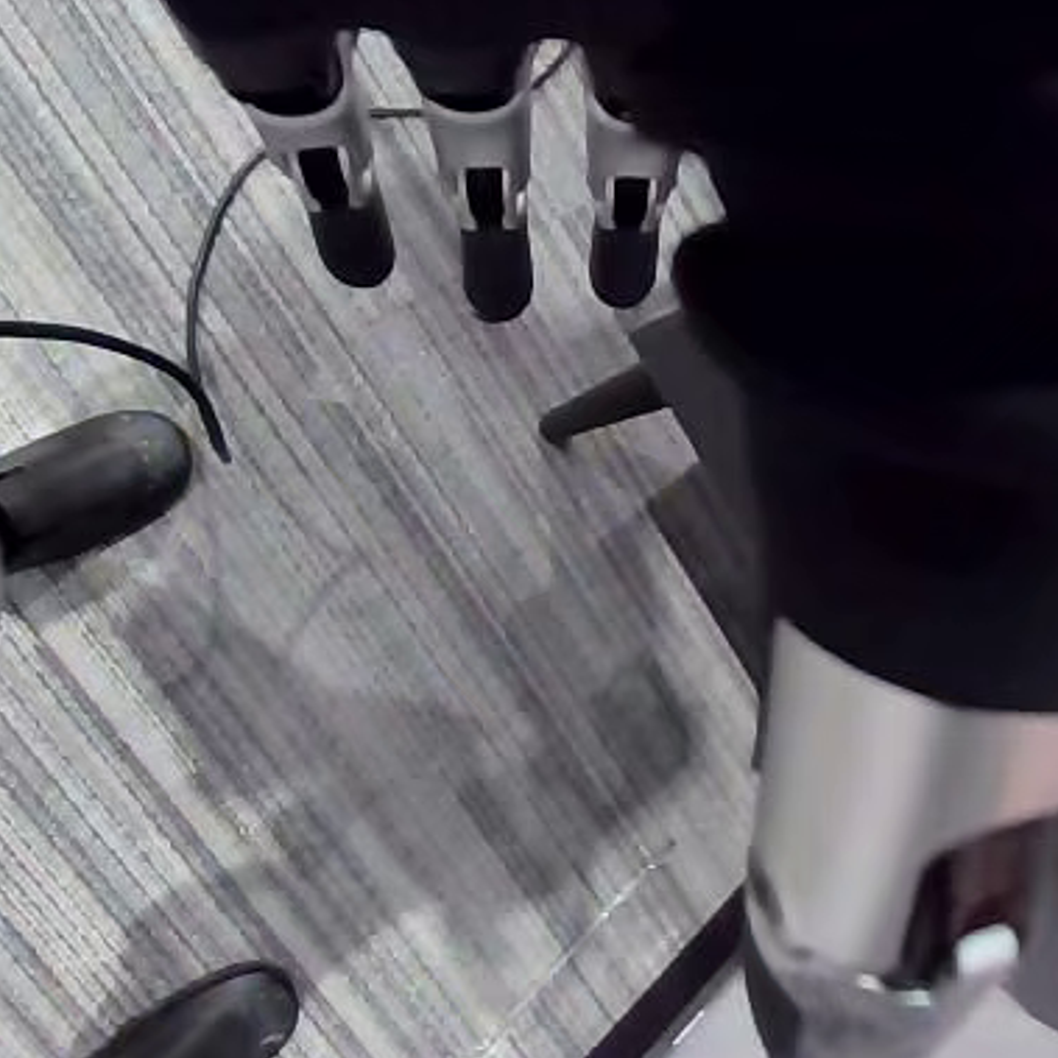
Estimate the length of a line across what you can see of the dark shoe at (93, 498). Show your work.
True span: about 7.1 cm
Edges: (64, 432), (111, 539)
Span in pixels = sqrt((111 - 64)^2 + (539 - 432)^2) = 117 px
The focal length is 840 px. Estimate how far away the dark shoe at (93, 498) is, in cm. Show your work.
Distance = focal length * true span / span in pixels = 840 * 7.1 / 117 = 51.0 cm
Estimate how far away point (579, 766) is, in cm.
66.7
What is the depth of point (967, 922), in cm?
6.2
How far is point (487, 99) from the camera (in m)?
0.137
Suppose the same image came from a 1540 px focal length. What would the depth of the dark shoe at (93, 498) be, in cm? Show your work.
Distance = focal length * true span / span in pixels = 1540 * 7.1 / 117 = 93.5 cm
